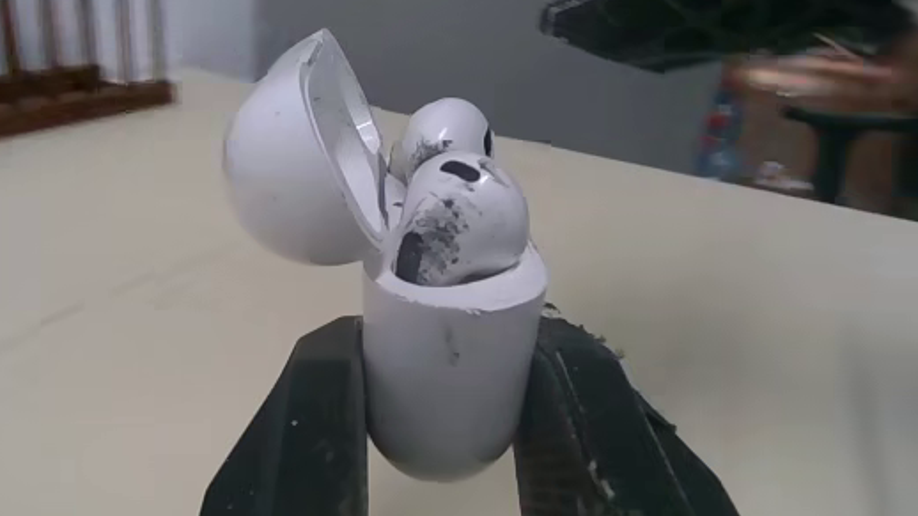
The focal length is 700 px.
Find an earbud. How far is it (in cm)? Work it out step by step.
Position in the image: (461, 233)
Edge pixels: (401, 219), (527, 219)
Span in the image = 527 - 401 = 126 px
Physical span ≈ 1.3 cm
Distance from the camera = focal length · physical span / span in the image = 700 · 1.3 / 126 = 7.2 cm
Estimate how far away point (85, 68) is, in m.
0.65
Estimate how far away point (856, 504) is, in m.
0.22
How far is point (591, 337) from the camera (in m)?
0.08
